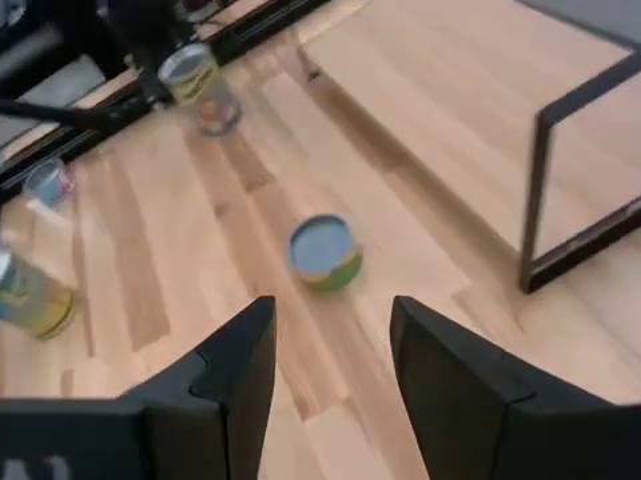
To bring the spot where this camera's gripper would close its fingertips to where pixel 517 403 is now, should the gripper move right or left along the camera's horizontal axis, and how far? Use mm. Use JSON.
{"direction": "right", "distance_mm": 22}

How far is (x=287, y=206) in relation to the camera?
47.7 cm

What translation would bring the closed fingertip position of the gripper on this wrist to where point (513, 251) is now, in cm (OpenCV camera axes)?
(13.7, -1.1, 21.4)

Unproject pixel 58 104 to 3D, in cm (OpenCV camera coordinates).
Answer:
(-54.4, -28.1, 85.8)

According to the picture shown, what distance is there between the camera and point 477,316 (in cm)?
34.7

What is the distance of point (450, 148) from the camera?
0.388 m

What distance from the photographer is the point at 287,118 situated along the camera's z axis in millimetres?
561

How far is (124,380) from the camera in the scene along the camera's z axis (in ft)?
1.360

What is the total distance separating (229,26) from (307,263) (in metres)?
0.519

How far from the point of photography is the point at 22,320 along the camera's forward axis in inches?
17.40

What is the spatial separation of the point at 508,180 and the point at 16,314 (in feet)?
1.621

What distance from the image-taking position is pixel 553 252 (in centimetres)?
31.8

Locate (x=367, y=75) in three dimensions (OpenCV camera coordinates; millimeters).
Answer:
(52, -182, 480)

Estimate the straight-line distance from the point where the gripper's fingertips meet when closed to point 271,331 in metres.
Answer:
0.024

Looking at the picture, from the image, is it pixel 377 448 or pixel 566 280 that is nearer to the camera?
pixel 377 448

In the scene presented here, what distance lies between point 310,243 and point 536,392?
13.48 inches

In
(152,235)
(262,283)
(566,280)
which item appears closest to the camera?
(566,280)

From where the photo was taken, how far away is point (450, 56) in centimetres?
45.1

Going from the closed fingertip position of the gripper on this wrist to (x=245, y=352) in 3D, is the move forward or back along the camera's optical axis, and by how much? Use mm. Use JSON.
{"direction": "back", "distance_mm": 38}

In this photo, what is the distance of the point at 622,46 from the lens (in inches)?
15.48

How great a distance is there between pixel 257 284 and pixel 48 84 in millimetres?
794

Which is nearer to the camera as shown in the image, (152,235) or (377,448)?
(377,448)

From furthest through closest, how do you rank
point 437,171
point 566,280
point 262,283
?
point 262,283, point 437,171, point 566,280

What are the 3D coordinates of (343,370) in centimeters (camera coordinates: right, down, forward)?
(1.9, 10.7, 35.5)

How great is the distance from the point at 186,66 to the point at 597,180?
1.480ft

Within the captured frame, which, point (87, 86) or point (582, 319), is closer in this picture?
point (582, 319)

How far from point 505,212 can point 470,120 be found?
106 mm
